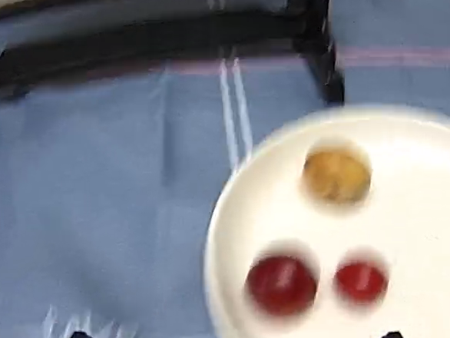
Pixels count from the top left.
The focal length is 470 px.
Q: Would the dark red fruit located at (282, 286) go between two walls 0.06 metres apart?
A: yes
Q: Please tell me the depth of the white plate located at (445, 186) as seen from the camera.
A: about 32.5 centimetres
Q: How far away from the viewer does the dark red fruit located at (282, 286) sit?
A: about 24.6 centimetres
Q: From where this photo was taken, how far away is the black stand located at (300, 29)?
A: about 41.7 centimetres
